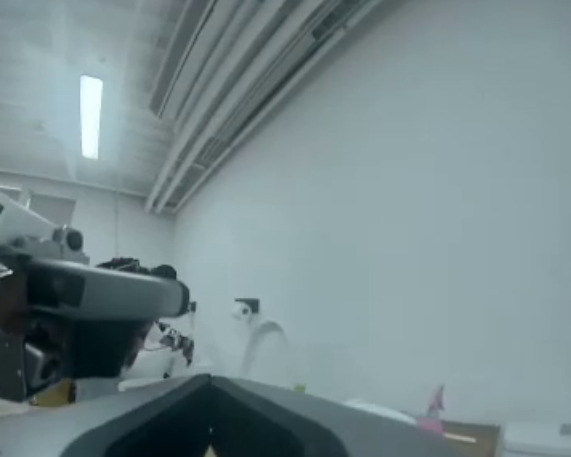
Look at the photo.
Question: Can you estimate how far the spot at pixel (324, 372) is from the spot at pixel (66, 125)?
A) 300.3cm
B) 201.9cm
Answer: A

Question: Where along the depth axis is the spot at pixel (413, 398), counting from the camera?
A) 34.5cm
B) 70.1cm
Answer: B

Question: What distance separates the spot at pixel (408, 403) from the camera?
A) 70.6cm
B) 38.3cm
Answer: A

Question: is the camera less than 360cm away from the spot at pixel (222, 108)
A) Yes
B) No
Answer: A

